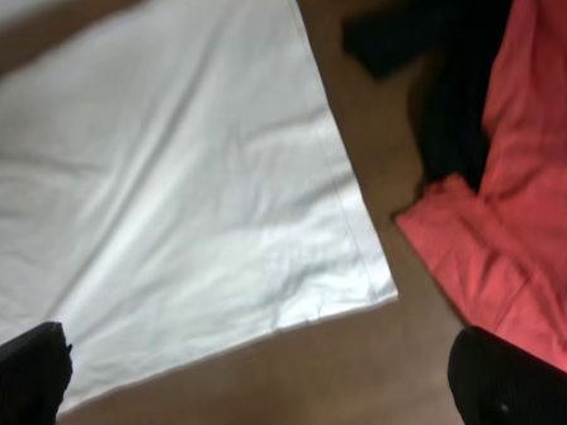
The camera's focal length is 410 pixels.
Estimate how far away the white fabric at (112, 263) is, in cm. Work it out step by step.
True size: about 46.8 cm
Opposite edges: (43, 57), (150, 376)
Apparent size = sqrt((150 - 43)^2 + (376 - 57)^2) = 336 px
Depth = focal length * true size / apparent size = 410 * 46.8 / 336 = 57.1 cm
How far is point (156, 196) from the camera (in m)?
0.525
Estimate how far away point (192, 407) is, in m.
0.474
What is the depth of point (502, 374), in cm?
7.6
